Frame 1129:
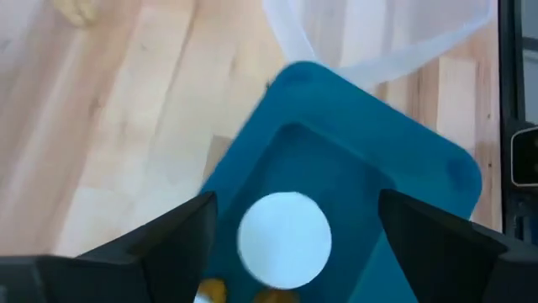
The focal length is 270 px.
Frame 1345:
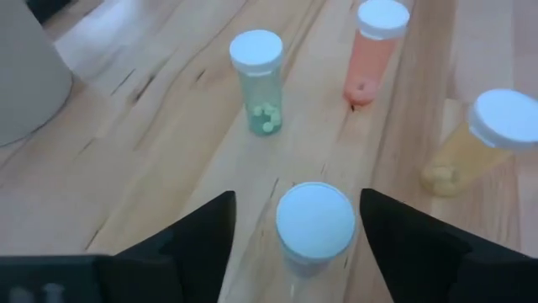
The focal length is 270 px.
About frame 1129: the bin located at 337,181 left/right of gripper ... right
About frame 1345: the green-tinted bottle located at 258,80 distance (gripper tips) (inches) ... 2.5
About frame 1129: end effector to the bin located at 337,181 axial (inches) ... 3.7
